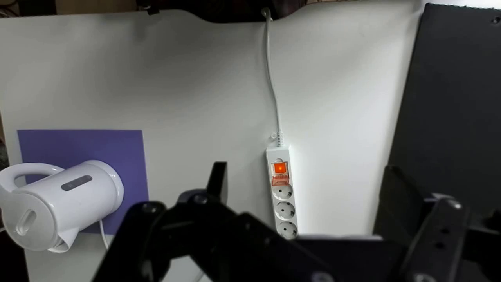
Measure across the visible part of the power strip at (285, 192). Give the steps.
True size ≈ 4.4 cm
Edges: (271, 194), (293, 191)
Apparent size = √((293 − 271)² + (194 − 191)²) = 22 px
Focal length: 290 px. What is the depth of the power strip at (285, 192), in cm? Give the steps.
Depth = focal length × true size / apparent size = 290 × 4.4 / 22 = 58.0 cm
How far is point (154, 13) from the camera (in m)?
0.564
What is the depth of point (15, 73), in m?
0.659
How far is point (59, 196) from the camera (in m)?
0.517
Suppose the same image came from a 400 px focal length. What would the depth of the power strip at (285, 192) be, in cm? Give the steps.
Depth = focal length × true size / apparent size = 400 × 4.4 / 22 = 80.0 cm
